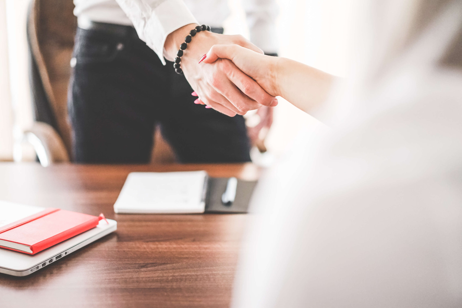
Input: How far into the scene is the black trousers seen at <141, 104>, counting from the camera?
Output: approx. 103.2 cm
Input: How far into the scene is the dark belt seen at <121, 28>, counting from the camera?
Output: approx. 96.8 cm
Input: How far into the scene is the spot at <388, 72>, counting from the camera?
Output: approx. 39.7 cm
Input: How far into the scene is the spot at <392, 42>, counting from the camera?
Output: approx. 39.1 cm
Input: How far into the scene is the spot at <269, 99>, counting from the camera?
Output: approx. 74.6 cm
